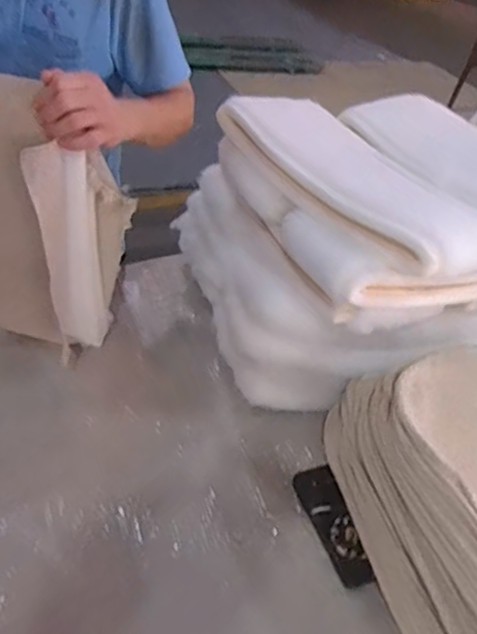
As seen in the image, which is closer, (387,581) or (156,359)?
(387,581)

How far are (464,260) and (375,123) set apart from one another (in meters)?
0.388

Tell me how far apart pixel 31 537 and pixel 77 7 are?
73.1 cm

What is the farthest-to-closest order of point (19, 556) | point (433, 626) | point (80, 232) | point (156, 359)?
point (156, 359) → point (80, 232) → point (19, 556) → point (433, 626)

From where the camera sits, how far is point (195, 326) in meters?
1.063

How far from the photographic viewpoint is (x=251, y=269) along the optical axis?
0.841 metres

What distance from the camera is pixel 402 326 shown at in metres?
0.807

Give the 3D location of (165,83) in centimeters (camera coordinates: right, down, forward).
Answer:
(-11.8, -37.8, 91.4)

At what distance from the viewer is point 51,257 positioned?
809 mm

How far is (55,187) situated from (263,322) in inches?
13.37

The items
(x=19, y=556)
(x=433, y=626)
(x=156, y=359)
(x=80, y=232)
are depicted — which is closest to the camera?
(x=433, y=626)

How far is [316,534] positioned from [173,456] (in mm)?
225

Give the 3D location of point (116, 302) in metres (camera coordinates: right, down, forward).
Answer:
(-0.227, -0.029, 1.091)

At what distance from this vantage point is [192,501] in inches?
31.53

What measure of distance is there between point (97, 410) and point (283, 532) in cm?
33.2

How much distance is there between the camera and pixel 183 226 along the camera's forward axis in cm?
110.4

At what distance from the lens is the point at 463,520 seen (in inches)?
23.98

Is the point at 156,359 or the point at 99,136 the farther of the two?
the point at 156,359

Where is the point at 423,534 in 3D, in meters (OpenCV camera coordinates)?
(0.203, 0.238, 0.648)

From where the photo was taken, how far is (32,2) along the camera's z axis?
2.654 ft

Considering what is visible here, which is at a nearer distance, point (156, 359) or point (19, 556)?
point (19, 556)

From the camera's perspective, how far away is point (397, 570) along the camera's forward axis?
68.7cm

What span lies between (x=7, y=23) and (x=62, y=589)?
0.765m
